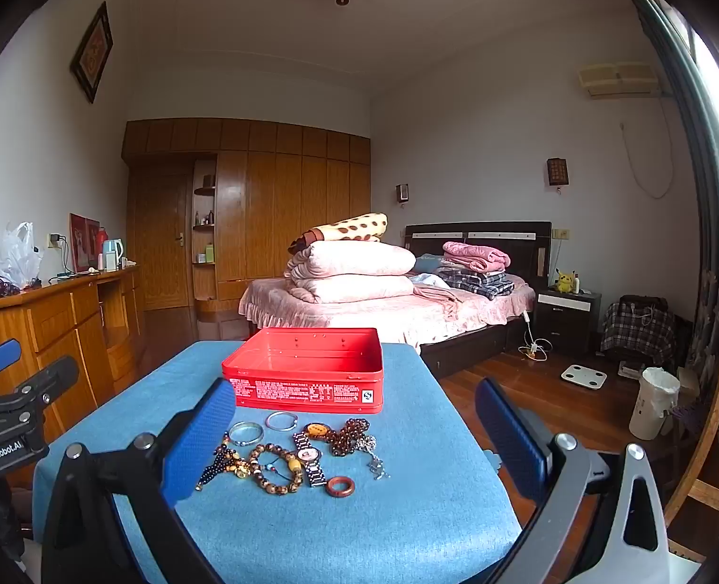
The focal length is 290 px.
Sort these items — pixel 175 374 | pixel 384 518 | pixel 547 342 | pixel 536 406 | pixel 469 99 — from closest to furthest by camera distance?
pixel 384 518 → pixel 175 374 → pixel 536 406 → pixel 547 342 → pixel 469 99

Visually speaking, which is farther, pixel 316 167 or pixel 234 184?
pixel 316 167

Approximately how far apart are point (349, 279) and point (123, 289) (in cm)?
170.0

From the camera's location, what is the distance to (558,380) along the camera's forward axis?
144.6 centimetres

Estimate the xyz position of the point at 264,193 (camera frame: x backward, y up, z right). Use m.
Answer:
(-3.554, 1.302, -1.249)

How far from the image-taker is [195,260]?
11.144 ft

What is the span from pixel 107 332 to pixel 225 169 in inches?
102.33

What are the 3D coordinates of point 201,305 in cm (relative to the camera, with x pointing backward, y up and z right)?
(-340.8, -16.0, -206.2)

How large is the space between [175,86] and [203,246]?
2395mm

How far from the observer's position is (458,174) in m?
2.983

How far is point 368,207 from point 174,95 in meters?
3.413

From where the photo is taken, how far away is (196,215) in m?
3.355

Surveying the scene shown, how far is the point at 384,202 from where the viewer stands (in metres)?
4.133

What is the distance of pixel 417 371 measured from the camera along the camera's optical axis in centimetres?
55.4

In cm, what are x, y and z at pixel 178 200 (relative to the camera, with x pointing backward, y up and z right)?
(-337.7, 130.5, -252.8)

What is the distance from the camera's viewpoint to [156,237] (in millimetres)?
3301

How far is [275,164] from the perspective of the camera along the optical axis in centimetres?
356.6

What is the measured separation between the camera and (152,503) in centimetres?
4.0

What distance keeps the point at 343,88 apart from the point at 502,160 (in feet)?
9.488

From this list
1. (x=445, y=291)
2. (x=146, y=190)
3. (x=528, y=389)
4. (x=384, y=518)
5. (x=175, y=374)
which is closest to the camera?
(x=384, y=518)

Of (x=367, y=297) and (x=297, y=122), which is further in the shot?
(x=297, y=122)

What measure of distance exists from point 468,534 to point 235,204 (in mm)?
3858

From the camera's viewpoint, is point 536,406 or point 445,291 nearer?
point 536,406
